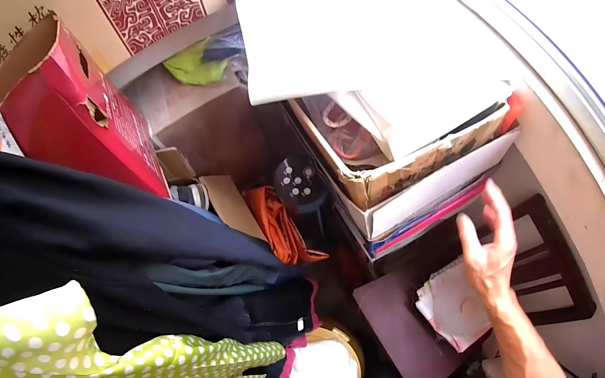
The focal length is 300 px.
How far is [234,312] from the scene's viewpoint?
1.325ft

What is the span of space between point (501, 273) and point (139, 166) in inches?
22.16

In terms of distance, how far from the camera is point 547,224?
1.630ft

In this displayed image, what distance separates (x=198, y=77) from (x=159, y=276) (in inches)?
20.31

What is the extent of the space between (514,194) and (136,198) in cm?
69.7

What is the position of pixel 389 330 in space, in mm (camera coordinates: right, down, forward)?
(254, 426, 787)

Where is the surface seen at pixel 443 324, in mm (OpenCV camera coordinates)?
(416, 410, 745)

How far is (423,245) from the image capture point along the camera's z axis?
108.4 cm

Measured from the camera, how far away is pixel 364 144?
1.353 ft

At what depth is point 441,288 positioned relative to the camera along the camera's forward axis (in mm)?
773

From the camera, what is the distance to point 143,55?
22.40 inches

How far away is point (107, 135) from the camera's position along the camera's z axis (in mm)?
316

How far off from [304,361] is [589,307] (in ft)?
2.725

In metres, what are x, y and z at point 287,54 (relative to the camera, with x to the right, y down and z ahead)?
(-0.024, -0.182, 0.370)

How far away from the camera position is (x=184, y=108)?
24.53 inches

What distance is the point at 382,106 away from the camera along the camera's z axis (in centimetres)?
35.8

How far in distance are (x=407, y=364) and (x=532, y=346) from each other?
59.8 cm

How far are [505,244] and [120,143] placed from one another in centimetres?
56.0
